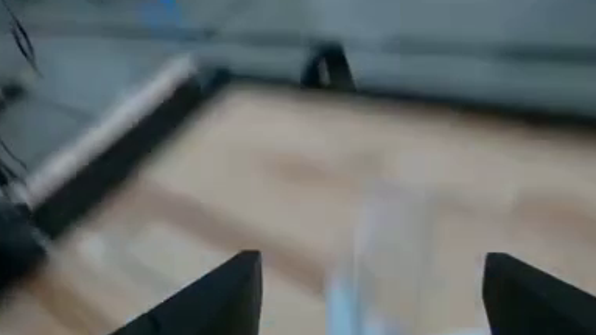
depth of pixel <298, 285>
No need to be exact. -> 40cm
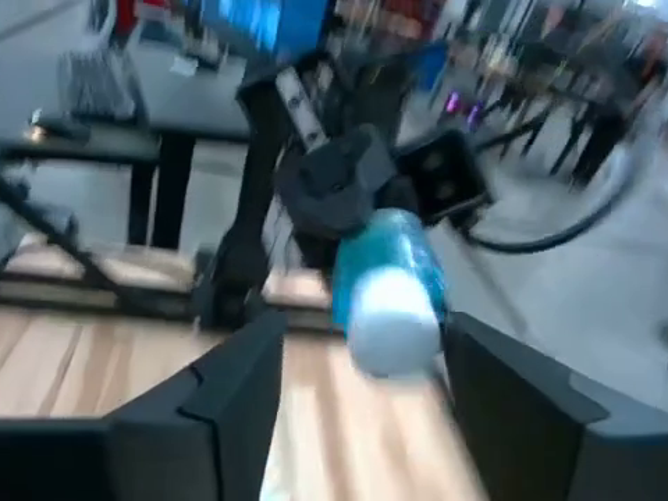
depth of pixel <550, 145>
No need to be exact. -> 544cm
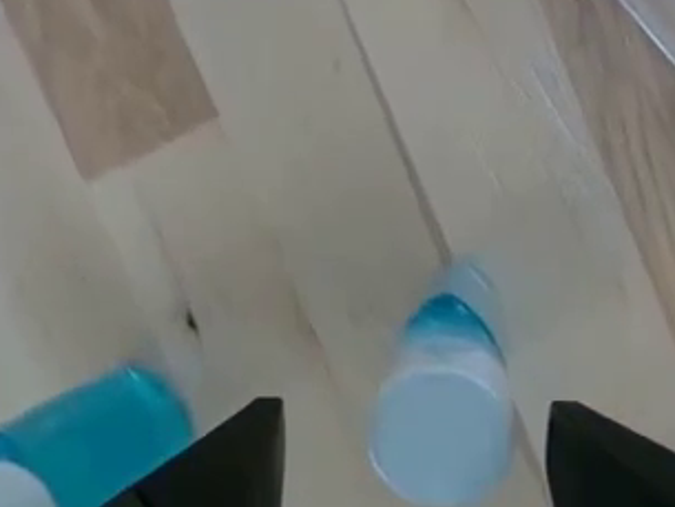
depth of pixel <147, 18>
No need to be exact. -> 20cm
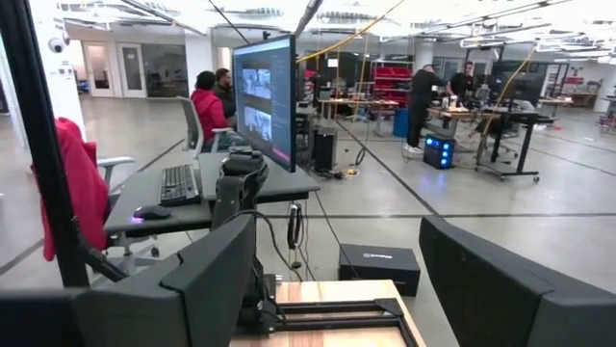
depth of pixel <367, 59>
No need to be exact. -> 574cm
